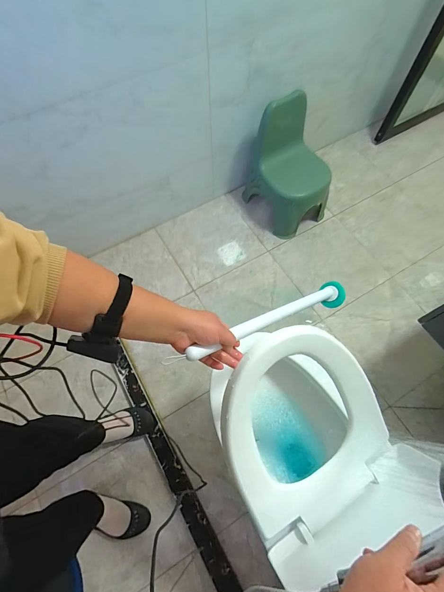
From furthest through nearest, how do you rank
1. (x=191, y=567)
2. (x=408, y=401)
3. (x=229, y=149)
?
(x=229, y=149)
(x=408, y=401)
(x=191, y=567)

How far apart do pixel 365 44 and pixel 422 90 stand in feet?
1.75

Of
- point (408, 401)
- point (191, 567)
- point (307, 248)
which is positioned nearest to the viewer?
point (191, 567)

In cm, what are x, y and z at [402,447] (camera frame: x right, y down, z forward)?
(41.2, 34.5, 69.2)

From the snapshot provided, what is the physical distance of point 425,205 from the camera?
1540mm

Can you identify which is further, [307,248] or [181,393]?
[307,248]

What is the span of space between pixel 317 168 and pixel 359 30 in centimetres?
54.1

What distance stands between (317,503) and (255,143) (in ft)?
4.03

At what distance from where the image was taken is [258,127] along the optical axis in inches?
47.41

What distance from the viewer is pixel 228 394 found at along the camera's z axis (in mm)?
522

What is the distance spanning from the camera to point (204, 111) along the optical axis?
1072 mm

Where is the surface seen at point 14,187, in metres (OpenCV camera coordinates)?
(-0.712, -0.371, 1.042)

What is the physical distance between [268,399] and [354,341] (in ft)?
1.68

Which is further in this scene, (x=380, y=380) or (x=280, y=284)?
(x=280, y=284)

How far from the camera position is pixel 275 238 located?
140.9 centimetres

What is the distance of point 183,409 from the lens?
111.6cm

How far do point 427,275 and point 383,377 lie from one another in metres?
0.53

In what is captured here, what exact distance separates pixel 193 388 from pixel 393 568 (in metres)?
0.91

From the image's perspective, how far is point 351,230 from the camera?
144.9 centimetres

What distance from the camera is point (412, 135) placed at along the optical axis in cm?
170.5

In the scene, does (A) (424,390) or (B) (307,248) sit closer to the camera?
(A) (424,390)

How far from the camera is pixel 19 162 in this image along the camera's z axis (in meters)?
0.98

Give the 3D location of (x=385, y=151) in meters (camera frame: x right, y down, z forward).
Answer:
(0.886, -0.781, 1.646)
